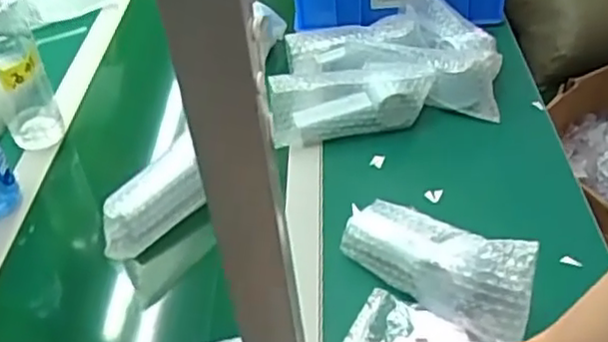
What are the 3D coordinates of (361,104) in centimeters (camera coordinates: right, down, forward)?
(7.3, -8.4, 84.2)

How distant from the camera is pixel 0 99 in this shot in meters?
0.868

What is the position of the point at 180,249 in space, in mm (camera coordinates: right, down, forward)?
(-136, 86, 772)

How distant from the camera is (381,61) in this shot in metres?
0.868

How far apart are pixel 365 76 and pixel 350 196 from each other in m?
0.150

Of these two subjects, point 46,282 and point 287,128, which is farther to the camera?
point 46,282

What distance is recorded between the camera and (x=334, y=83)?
82.7cm

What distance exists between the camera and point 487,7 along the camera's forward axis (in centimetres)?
99.1

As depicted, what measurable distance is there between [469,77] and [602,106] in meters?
0.781

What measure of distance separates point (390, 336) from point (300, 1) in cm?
64.0

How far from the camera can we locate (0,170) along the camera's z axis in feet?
2.692

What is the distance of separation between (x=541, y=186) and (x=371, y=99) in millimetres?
242

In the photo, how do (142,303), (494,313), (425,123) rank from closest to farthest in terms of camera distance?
(494,313), (142,303), (425,123)

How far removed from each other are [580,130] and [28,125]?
3.815ft

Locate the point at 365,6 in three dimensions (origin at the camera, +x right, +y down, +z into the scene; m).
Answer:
(0.099, -0.263, 1.071)

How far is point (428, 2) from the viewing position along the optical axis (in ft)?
3.037

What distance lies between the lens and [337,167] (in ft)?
2.732

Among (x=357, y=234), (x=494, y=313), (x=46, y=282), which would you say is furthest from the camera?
(x=46, y=282)

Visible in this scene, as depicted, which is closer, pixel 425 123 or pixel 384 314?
pixel 384 314

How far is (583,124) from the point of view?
1.518 meters

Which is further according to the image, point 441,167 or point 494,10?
point 494,10

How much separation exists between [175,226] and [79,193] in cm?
30.4

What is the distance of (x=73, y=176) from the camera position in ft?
3.152
